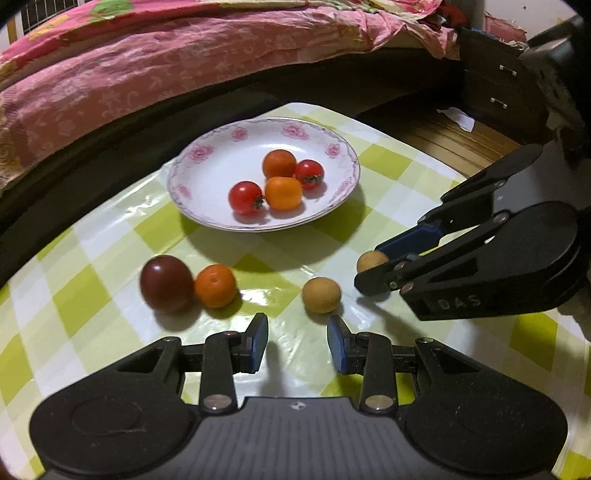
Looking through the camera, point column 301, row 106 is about fifteen inches away.
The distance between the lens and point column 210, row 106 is twelve inches.
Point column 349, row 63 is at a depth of eighteen inches.
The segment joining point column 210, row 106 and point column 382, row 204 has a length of ten inches.
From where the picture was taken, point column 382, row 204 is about ten inches away.
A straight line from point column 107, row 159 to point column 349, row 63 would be nineteen inches long.
